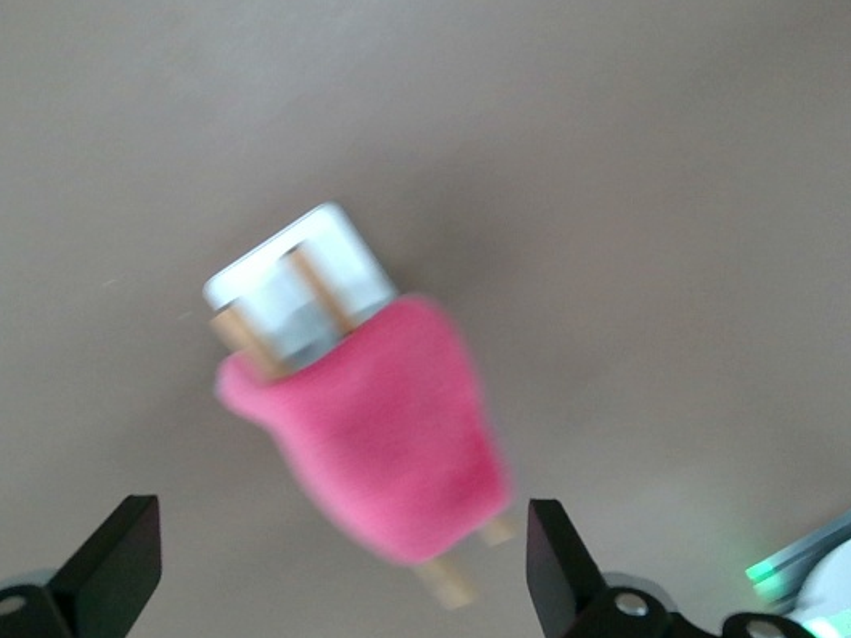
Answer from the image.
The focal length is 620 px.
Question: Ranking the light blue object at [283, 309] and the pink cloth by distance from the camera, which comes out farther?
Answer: light blue object

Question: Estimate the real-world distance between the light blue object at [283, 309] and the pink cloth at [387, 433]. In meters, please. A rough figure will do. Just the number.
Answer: 0.13

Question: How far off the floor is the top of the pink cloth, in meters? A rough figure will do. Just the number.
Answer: 0.13

